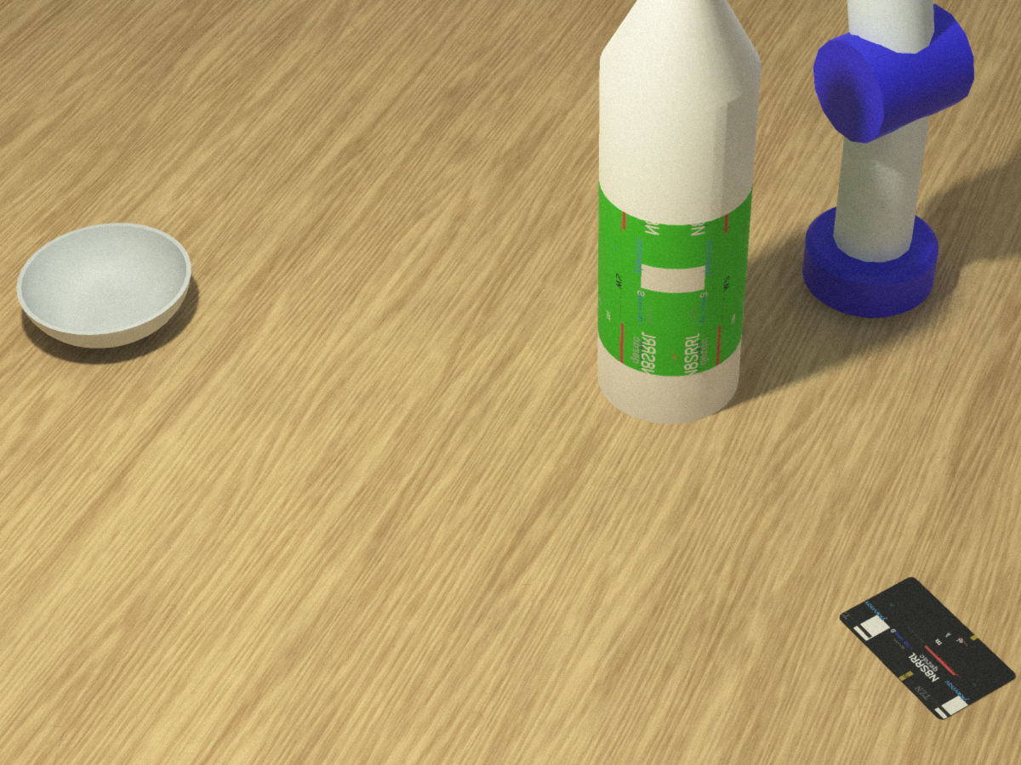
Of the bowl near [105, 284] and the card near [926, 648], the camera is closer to the card.
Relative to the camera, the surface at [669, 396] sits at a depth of 120.8 centimetres.
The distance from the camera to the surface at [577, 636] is 110.4 centimetres.
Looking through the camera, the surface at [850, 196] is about 125.3 centimetres away.
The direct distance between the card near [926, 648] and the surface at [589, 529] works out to 20.3 centimetres.
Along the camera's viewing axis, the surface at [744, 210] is 113.7 centimetres out.
